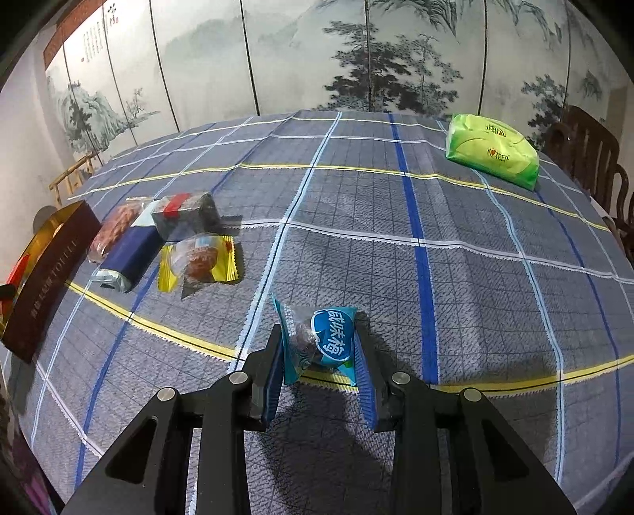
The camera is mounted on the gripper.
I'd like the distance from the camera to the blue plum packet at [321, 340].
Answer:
10.8 cm
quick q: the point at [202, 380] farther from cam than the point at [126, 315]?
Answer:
no
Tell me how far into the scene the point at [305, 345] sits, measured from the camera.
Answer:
11.0 cm
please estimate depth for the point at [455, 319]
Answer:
12.8 cm
